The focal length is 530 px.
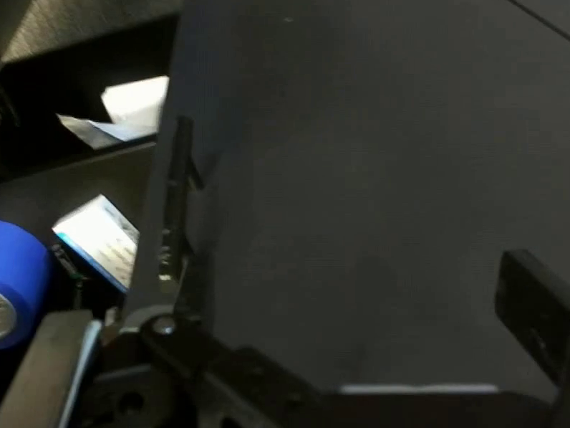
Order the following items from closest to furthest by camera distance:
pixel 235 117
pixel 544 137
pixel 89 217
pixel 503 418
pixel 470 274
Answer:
pixel 503 418
pixel 470 274
pixel 544 137
pixel 235 117
pixel 89 217

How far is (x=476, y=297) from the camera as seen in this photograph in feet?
0.74

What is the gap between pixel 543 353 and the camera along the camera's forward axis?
13.9cm

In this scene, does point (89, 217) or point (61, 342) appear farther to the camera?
point (89, 217)

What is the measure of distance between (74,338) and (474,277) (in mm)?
179

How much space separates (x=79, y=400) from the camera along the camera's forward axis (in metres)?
0.09

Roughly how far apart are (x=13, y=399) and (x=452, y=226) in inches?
8.27

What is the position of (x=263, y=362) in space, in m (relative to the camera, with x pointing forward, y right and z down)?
(0.094, -0.004, 0.027)

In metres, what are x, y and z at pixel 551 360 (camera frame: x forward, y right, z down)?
(0.135, 0.067, 0.037)

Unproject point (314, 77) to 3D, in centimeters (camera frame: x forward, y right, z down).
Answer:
(37.7, 2.1, -9.8)

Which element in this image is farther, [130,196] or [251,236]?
[130,196]

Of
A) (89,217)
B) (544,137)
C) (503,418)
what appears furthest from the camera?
(89,217)

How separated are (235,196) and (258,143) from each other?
47mm

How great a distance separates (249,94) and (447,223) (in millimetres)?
188

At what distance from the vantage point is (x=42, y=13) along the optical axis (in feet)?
2.82

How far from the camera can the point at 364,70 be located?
366 millimetres

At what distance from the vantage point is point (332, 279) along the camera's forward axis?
0.25 m

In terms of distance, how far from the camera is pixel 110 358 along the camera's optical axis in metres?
0.11

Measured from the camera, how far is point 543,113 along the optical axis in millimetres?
291

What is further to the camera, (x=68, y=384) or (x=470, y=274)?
(x=470, y=274)

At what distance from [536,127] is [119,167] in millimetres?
360

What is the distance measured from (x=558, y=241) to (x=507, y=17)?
0.20 metres

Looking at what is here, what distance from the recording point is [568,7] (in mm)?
363
